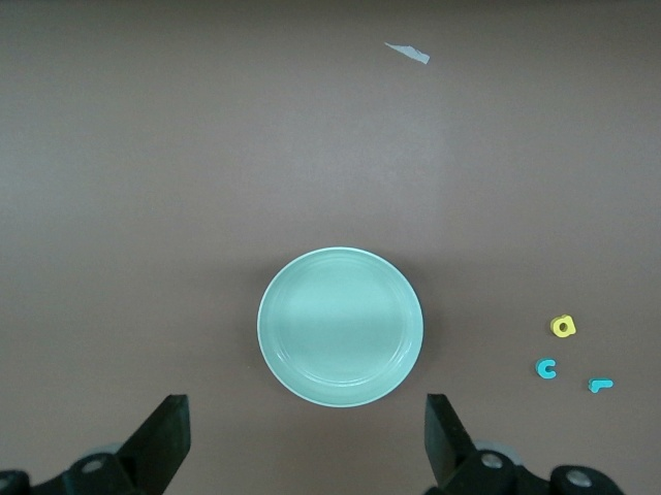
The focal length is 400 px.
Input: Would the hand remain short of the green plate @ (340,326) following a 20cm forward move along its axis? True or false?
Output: true
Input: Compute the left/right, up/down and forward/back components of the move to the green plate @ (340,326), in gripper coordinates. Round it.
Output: Go 2cm to the right, 6cm down and 33cm forward.
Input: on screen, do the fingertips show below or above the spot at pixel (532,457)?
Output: The fingertips appear above the spot at pixel (532,457) in the camera image.
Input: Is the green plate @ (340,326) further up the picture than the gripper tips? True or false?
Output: True.
